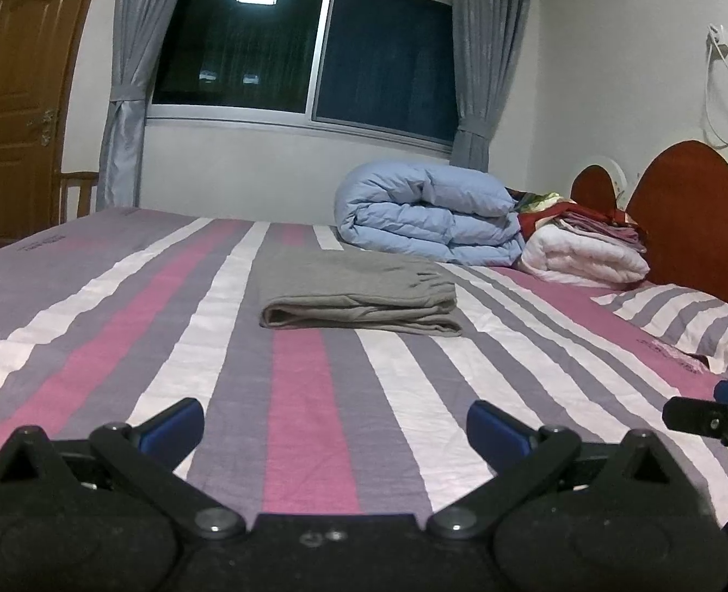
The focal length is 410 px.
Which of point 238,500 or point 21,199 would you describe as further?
point 21,199

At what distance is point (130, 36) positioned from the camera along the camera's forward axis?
1.35 metres

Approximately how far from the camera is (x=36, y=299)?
428mm

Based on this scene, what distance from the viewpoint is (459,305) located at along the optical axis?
2.284 ft

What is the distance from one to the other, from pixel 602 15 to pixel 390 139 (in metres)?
1.34

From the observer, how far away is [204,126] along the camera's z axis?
5.591 feet

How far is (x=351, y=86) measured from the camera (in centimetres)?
187.5

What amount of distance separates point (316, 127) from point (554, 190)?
4.083 ft

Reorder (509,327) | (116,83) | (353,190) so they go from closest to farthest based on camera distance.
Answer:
(509,327) → (353,190) → (116,83)

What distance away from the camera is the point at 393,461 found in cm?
26.4

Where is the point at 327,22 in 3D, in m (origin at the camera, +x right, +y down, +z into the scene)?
(-0.166, -1.418, 1.745)

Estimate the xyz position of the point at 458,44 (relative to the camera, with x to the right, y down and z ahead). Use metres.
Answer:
(0.519, -1.325, 1.803)

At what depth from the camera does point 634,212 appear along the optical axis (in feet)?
4.23

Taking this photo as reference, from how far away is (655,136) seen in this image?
1.20 m

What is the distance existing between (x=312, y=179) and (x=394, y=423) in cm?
173.3

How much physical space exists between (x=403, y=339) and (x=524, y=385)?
0.16 metres

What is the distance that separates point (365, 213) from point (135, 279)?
65.2 centimetres

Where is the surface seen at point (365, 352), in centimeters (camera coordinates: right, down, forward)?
(0.2, 6.2, 44.6)

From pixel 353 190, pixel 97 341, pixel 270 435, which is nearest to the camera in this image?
pixel 270 435

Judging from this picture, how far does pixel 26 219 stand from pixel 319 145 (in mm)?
1565

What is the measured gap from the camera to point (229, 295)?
57.0 cm

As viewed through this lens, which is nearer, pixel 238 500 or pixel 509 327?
pixel 238 500

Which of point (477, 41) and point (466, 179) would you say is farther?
point (477, 41)
